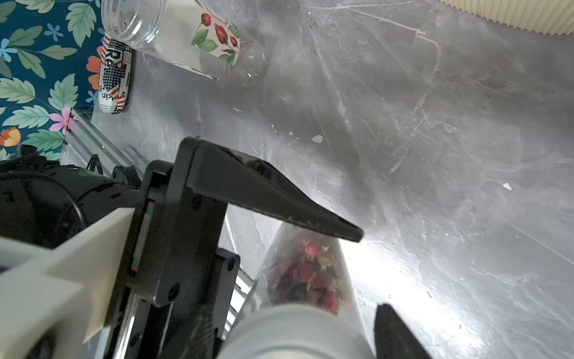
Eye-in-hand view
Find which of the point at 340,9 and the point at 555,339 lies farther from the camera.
The point at 340,9, I'd say.
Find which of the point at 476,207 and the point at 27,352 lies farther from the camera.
The point at 476,207, I'd say.
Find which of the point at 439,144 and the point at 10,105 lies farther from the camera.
The point at 10,105, I'd say.
